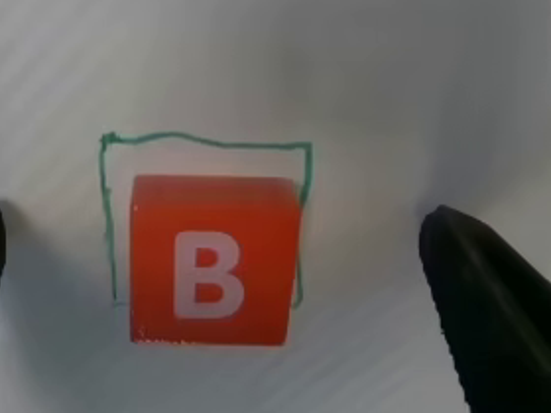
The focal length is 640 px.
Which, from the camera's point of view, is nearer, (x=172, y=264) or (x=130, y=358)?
(x=172, y=264)

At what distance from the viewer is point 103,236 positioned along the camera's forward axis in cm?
12.4

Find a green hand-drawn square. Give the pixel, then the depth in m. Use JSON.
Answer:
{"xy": [209, 158], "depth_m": 0.122}

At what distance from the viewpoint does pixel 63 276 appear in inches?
4.94

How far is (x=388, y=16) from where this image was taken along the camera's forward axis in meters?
0.118

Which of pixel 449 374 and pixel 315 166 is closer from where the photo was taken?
pixel 315 166

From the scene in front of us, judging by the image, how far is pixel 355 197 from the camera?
0.130m

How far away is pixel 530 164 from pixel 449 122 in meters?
0.019

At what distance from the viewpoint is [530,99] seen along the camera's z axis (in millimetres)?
129

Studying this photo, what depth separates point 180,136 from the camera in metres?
0.119

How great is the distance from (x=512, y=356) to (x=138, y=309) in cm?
6.1

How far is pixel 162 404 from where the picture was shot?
0.141 meters

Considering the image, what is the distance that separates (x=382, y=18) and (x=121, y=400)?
0.095 metres

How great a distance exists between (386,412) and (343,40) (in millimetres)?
85

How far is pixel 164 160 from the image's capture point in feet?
0.395

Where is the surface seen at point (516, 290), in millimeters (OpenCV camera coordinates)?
(37, 13, 106)

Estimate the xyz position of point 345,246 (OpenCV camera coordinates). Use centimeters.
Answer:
(1.4, 0.8, 13.4)
